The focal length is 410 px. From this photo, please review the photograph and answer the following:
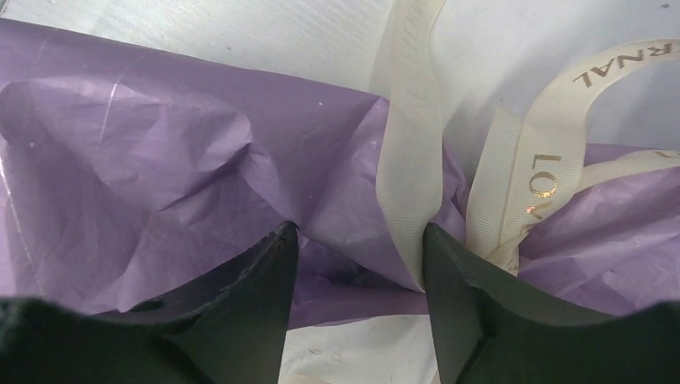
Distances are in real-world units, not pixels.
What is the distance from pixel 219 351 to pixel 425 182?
0.093m

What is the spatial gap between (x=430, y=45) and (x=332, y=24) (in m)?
0.050

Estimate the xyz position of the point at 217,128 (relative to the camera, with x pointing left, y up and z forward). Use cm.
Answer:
(4.0, 2.1, 13.1)

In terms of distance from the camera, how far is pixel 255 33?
18.7 centimetres

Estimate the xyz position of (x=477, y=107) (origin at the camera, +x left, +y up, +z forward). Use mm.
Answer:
(-71, 45, 204)

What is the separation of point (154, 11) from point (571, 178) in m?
0.189

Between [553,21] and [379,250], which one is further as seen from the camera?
[553,21]

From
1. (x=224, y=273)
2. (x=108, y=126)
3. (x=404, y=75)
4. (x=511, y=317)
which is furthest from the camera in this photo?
(x=404, y=75)

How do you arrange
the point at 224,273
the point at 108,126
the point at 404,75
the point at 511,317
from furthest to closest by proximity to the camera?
the point at 404,75
the point at 108,126
the point at 224,273
the point at 511,317

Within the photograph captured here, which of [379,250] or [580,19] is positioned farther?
[580,19]

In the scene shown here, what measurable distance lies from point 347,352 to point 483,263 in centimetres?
13.6

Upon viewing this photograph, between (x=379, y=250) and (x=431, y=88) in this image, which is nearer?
(x=379, y=250)

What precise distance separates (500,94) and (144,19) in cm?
17.6

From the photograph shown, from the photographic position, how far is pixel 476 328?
0.076 metres

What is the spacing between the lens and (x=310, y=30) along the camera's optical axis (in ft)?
0.625

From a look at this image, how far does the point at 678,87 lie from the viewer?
8.48 inches

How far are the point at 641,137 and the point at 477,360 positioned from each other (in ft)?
0.705

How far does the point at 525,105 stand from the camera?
0.675 feet

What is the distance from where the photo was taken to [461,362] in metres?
0.088

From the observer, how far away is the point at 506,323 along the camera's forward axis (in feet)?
0.198

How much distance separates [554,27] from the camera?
0.204 m

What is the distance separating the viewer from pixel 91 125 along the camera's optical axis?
129mm

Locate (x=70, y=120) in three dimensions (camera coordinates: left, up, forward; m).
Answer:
(0.086, 0.023, 0.128)
